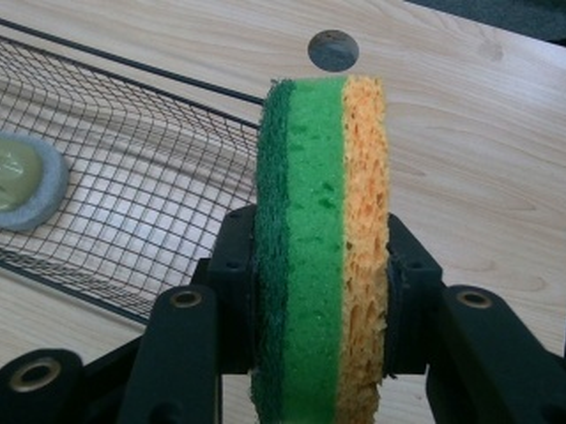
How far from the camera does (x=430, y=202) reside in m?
0.330

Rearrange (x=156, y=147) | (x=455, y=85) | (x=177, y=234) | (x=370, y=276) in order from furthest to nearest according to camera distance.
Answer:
(x=455, y=85) > (x=156, y=147) > (x=177, y=234) > (x=370, y=276)

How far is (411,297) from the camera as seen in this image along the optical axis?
0.251 ft

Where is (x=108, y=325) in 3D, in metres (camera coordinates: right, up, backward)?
(-0.135, -0.088, -0.293)

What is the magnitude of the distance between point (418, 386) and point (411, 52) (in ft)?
0.983

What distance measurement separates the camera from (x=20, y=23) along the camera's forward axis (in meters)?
0.371

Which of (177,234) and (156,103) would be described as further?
(156,103)

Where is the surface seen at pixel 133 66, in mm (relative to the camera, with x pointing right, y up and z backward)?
(-130, 127, -331)

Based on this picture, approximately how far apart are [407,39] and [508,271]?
0.235 meters

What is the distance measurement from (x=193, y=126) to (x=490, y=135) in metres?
0.269

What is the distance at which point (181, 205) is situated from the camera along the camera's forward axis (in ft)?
1.060

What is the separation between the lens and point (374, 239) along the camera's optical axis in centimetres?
7.5

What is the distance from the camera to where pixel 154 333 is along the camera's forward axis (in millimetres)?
62

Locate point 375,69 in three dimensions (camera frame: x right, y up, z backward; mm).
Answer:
(88, 136, -367)

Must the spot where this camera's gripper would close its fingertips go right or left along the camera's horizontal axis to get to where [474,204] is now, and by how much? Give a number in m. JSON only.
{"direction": "right", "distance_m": 0.157}

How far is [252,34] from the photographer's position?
0.376 m

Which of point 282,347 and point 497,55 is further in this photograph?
point 497,55

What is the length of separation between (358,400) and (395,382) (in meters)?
0.240

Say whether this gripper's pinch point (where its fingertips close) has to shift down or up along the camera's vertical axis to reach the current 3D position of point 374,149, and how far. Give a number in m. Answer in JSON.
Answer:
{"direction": "up", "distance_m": 0.019}

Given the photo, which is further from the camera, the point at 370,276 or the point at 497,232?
the point at 497,232

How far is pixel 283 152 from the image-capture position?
7.7 cm

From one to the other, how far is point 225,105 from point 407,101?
16.9cm

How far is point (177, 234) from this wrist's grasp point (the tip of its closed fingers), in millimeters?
224

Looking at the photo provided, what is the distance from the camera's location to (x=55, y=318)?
29.3 centimetres

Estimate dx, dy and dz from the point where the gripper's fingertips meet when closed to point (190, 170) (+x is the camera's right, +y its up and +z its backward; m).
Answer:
(-0.087, 0.042, -0.220)

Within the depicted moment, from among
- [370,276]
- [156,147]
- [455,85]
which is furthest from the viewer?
[455,85]

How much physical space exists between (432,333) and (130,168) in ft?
1.016
